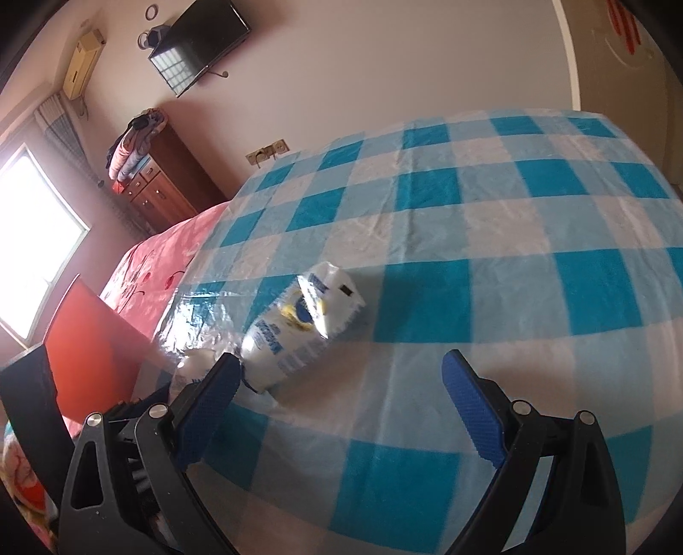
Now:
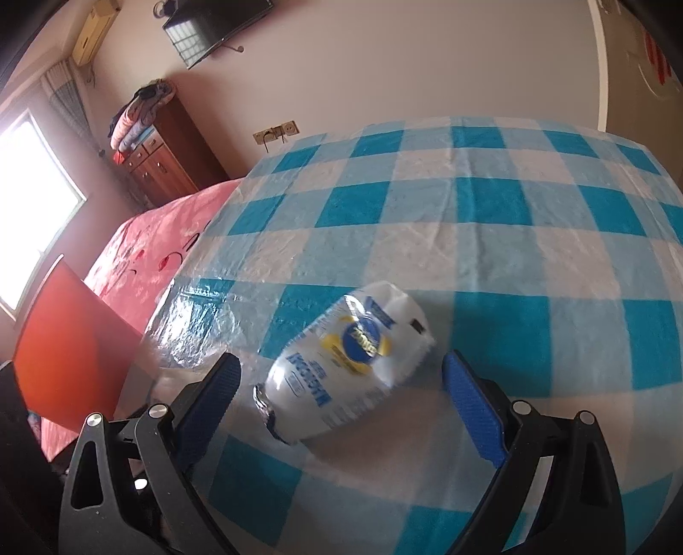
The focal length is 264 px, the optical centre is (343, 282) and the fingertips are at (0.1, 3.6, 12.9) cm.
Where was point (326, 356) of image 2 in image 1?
[283, 320]
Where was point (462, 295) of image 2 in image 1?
[391, 267]
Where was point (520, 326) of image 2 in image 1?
[441, 286]
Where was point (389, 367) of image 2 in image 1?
[325, 322]
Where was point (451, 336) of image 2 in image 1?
[381, 299]
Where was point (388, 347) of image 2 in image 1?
[324, 307]
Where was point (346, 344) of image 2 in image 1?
[298, 311]
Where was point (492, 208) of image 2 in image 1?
[426, 194]
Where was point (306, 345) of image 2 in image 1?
[269, 315]
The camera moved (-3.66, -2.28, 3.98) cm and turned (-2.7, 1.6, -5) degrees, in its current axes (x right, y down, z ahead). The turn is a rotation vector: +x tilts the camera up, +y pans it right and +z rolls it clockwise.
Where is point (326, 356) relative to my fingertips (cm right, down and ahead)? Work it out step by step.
Match in image 1: (283, 320)
Lens distortion: small
Without the rotation = (283, 320) rotated by (2.7, -1.6, 5) degrees = (273, 302)
Shift in y = 302 - 356 = -54 px
Pixels from centre = 302 - 282 = 20 px
Depth = (focal length * move down - pixels from centre * move ahead) / shift = (264 * (-2.28) - 20 * 3.98) / (-54) = (-601.92 - 79.6) / (-54) = -681.52 / (-54) = 12.6 cm
Right of the camera = (x - centre x) * depth / focal length = (326 - 343) * 12.6 / 264 = -0.8 cm
Down from the camera = (y - centre y) * depth / focal length = (356 - 282) * 12.6 / 264 = 3.5 cm
Offset = (right, down, depth) - fingertips = (-0.8, 3.5, 12.6) - (0.1, 3.6, 12.9) = (-0.9, -0.1, -0.3) cm
Would the fingertips close on that exact spot? yes
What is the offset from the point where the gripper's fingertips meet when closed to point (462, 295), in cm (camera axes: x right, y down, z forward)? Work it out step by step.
Match in image 1: (391, 267)
Lens distortion: too large to triangulate
Depth ≈ 13.4 cm
Right of the camera ≈ 6.5 cm
Down from the camera ≈ 0.7 cm
Offset = (right, down, depth) - fingertips = (6.5, 0.7, 13.4) - (0.1, 3.6, 12.9) = (6.4, -2.9, 0.5) cm
Would the fingertips close on that exact spot? no
